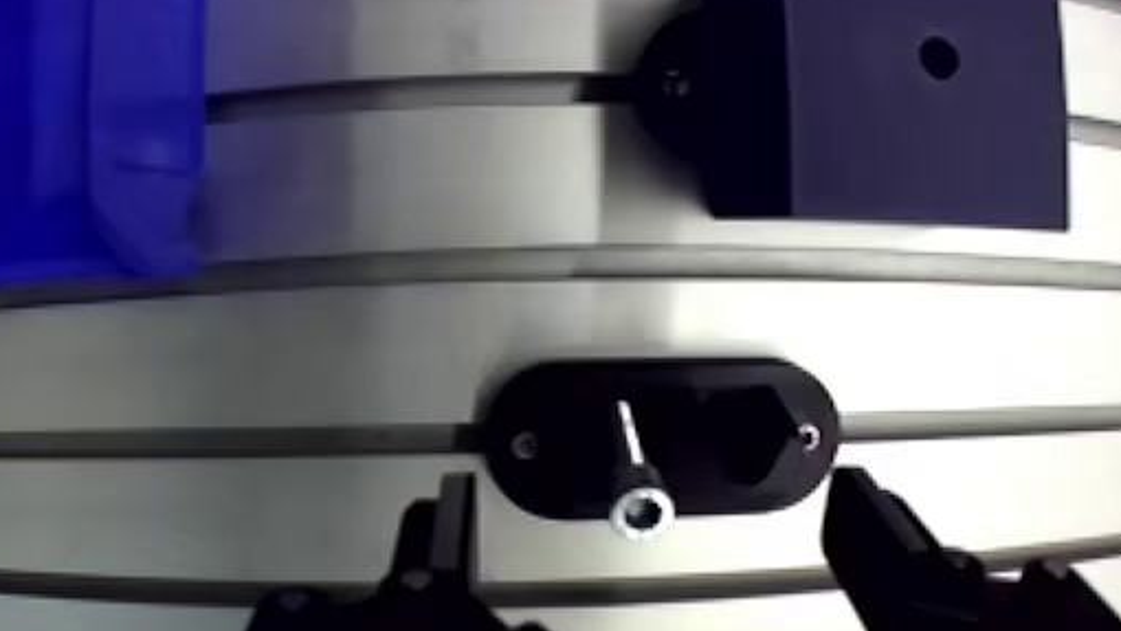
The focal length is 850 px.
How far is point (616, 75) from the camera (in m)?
0.23
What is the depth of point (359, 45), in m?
0.22
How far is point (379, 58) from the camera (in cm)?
22.3
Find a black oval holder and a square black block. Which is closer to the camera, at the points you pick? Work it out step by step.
Black oval holder: at (724, 434), depth ~ 23.1 cm
Square black block: at (889, 106), depth ~ 15.9 cm
Depths: 15.9 < 23.1
Closer: square black block
